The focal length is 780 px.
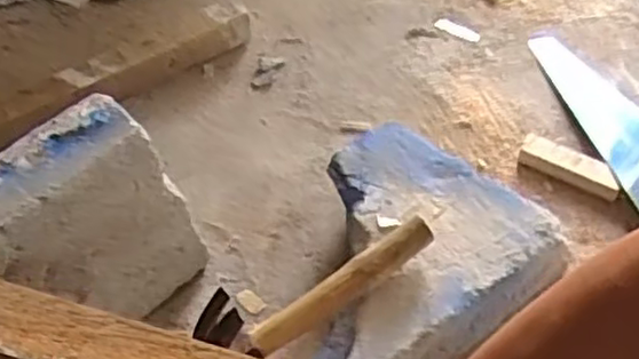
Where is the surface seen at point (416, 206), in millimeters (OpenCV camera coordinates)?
(84, 24, 683)

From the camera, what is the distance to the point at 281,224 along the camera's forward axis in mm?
777

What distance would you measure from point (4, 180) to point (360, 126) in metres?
0.415

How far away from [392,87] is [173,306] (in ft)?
1.186

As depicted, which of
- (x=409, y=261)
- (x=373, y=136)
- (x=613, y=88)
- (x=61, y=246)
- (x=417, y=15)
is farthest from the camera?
(x=417, y=15)

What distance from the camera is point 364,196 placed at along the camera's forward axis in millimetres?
695

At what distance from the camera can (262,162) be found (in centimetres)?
84.1

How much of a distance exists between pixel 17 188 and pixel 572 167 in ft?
1.704

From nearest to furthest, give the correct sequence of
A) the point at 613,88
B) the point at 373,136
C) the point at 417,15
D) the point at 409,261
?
the point at 409,261 → the point at 373,136 → the point at 613,88 → the point at 417,15

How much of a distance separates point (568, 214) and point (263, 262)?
295 millimetres

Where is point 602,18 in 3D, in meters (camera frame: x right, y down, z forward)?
(0.337, -0.192, 0.948)

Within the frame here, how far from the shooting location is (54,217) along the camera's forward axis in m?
0.561

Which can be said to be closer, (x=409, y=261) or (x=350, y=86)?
(x=409, y=261)

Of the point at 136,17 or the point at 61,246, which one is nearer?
the point at 61,246

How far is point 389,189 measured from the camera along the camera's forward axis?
2.288 ft

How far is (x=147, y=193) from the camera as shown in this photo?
622 millimetres

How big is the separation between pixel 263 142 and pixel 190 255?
0.200m

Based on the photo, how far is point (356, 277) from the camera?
613 mm

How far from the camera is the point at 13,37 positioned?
1.008 meters

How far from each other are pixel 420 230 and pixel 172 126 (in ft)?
1.216

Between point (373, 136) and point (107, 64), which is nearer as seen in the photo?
point (373, 136)

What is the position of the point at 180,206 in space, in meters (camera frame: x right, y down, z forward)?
(-0.119, 0.023, 0.660)

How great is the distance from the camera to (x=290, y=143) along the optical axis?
850mm
